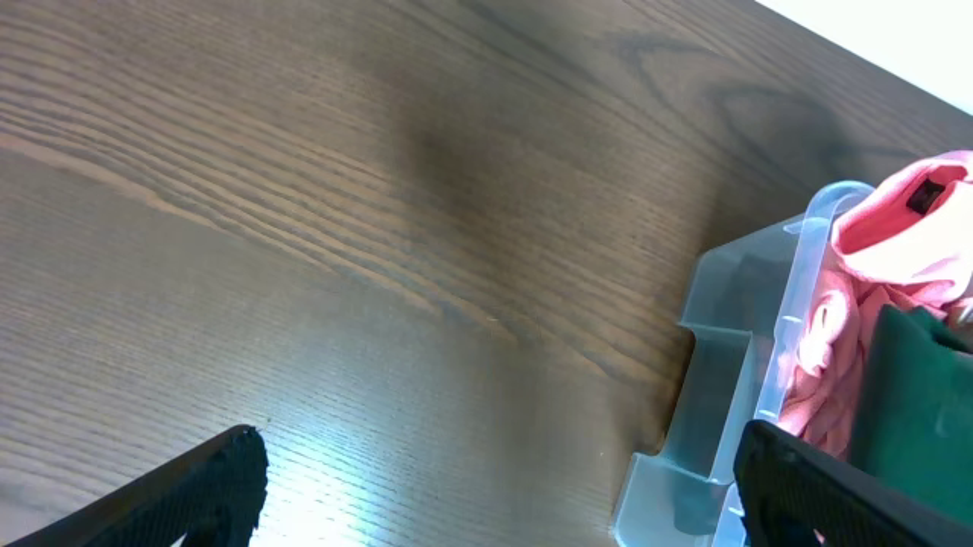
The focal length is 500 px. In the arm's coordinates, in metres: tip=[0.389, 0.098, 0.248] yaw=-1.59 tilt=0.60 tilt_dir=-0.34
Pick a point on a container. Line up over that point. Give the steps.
Container: pixel (754, 275)
Spot straight below the gripper: (409, 363)
Error right in the image ≈ 0.218 m
Error up in the image ≈ 0.060 m
Image right, in the arm's axes = (cos(yaw), sin(yaw)) = (cos(-1.59), sin(-1.59)) = (-0.019, -1.000)
Image up, in the arm's axes = (-sin(yaw), cos(yaw)) = (1.000, -0.019)
Move = error right × image right + error up × image up = 0.218 × (-0.019, -1.000) + 0.060 × (1.000, -0.019) = (0.056, -0.219) m
Goal = tip + move = (0.389, 0.098) + (0.056, -0.219) = (0.445, -0.121) m
Distance to move = √(0.056² + (-0.219)²) = 0.226 m
Lined up to begin with (within 0.02 m)? 0.226 ≥ 0.02, so no
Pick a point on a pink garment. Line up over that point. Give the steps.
Pink garment: pixel (900, 256)
Spot straight below the gripper: (409, 363)
Error right in the image ≈ 0.229 m
Error up in the image ≈ 0.060 m
Image right, in the arm's axes = (cos(yaw), sin(yaw)) = (cos(-1.59), sin(-1.59)) = (-0.019, -1.000)
Image up, in the arm's axes = (-sin(yaw), cos(yaw)) = (1.000, -0.019)
Move = error right × image right + error up × image up = 0.229 × (-0.019, -1.000) + 0.060 × (1.000, -0.019) = (0.056, -0.230) m
Goal = tip + move = (0.389, 0.098) + (0.056, -0.230) = (0.445, -0.132) m
Distance to move = √(0.056² + (-0.230)²) = 0.237 m
Lined up to begin with (within 0.02 m)? 0.237 ≥ 0.02, so no
